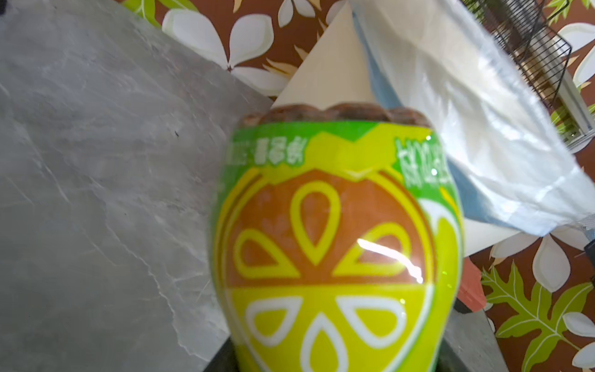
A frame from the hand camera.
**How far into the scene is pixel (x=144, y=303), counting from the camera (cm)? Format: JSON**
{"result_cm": 27.7}

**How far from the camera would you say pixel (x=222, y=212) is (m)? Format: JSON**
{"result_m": 0.068}

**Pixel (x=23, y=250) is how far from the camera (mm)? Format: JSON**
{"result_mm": 250}

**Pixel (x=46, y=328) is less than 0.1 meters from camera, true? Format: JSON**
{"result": false}

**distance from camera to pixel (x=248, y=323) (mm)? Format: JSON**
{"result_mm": 66}

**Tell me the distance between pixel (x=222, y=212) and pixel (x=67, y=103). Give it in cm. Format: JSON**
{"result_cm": 34.2}

